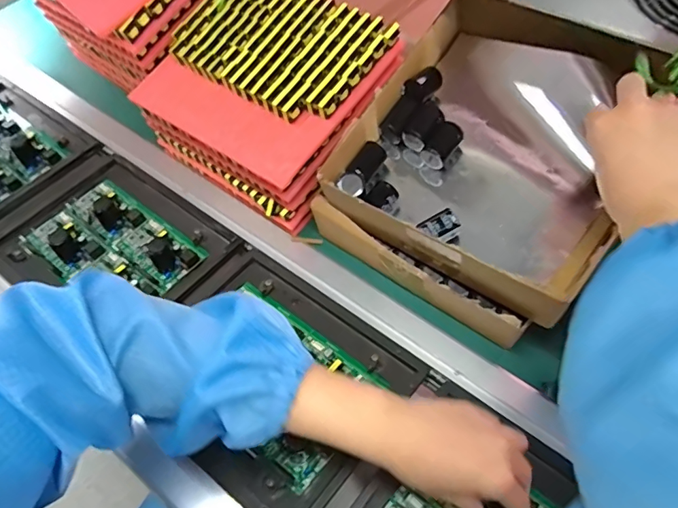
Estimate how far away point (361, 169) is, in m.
0.504
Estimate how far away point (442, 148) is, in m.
0.502
